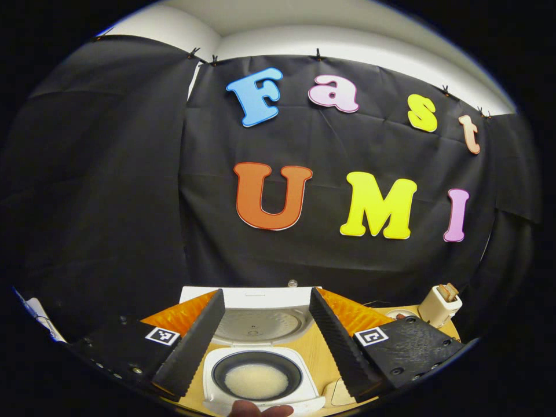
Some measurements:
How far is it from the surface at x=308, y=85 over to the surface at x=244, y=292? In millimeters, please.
857
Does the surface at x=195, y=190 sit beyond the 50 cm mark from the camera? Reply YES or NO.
YES
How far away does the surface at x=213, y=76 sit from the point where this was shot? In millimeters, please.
658
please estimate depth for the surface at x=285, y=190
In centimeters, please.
70.9
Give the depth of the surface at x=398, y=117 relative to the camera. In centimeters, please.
57.7
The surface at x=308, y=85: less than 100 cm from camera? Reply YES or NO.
YES
